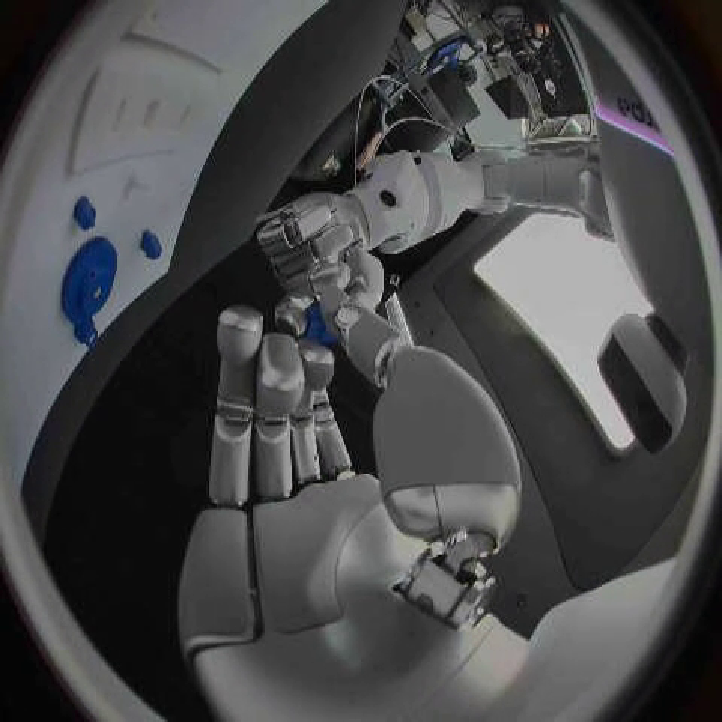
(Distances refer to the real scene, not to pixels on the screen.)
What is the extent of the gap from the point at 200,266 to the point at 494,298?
6.769ft

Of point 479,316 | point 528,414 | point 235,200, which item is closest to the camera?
point 235,200

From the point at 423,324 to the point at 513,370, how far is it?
46.87 inches

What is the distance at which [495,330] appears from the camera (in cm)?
147.5

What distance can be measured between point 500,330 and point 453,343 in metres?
0.47

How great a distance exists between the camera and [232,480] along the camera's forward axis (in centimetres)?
7.0

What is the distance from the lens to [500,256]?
1.67 meters

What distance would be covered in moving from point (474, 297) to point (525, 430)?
1.17 m

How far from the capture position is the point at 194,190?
17.0cm

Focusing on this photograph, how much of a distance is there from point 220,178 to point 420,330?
2292 mm

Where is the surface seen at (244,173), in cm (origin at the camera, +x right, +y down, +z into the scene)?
(-19.0, -25.6, 26.1)

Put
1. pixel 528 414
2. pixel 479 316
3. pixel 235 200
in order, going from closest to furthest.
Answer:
pixel 235 200
pixel 528 414
pixel 479 316

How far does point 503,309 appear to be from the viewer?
1477 mm

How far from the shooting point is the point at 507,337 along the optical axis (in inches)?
53.38

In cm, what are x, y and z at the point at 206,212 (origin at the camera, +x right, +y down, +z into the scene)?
(-23.4, -18.7, 23.7)

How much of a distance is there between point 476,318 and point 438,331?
1.418 feet

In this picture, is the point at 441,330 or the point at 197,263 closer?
the point at 197,263

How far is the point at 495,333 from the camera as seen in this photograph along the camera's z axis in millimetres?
1467

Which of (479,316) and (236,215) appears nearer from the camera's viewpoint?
(236,215)

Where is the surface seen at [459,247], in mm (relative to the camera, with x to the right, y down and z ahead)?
(1329, -1160, 2247)

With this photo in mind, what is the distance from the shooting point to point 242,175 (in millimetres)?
260

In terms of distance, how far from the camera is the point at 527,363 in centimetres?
115.4

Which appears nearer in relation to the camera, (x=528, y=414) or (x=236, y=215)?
(x=236, y=215)
